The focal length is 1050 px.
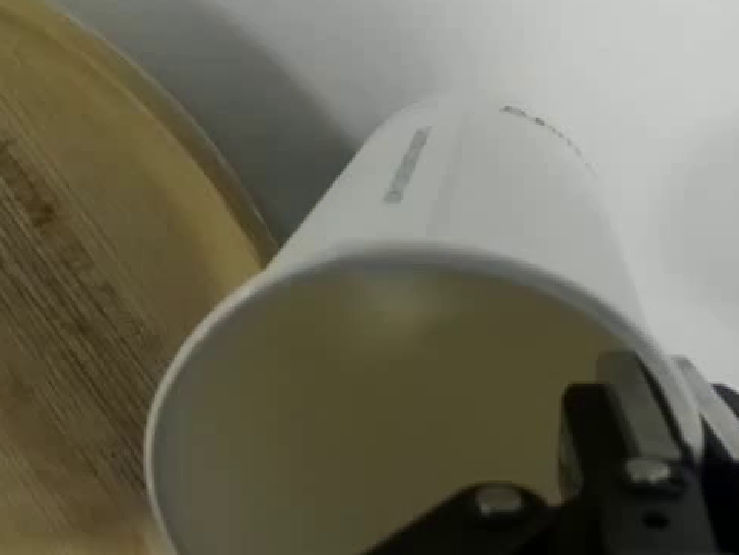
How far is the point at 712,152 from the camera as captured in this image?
249 mm

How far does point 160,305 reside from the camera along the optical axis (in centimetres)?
31.2

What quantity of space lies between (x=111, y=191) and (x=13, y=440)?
11.0cm

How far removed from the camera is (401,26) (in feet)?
0.82

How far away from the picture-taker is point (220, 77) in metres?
0.27

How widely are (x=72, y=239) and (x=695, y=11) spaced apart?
0.18 meters

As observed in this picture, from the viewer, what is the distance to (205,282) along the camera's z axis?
0.30m

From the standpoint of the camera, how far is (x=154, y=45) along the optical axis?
27.0cm

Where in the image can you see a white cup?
[401, 423]

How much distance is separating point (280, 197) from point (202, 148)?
3.2cm

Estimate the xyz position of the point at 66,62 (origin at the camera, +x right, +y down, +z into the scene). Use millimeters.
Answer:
(-76, -55, 275)

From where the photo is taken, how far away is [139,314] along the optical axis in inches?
12.41

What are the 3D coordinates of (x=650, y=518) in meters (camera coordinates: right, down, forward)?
(0.031, 0.026, 0.111)

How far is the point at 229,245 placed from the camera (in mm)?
280

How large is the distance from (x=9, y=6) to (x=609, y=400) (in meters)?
0.17
